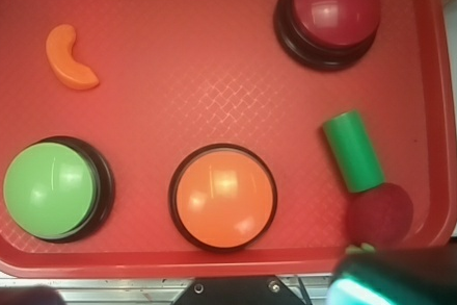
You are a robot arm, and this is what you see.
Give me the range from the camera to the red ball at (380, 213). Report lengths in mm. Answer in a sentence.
Judging by eye, the red ball at (380, 213) is 272 millimetres from the camera.
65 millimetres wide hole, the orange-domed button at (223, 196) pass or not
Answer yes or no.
no
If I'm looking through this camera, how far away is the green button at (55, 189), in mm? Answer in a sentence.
Judging by eye, the green button at (55, 189) is 271 millimetres from the camera.
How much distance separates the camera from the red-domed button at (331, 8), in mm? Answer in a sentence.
The red-domed button at (331, 8) lies at roughly 273 millimetres from the camera.
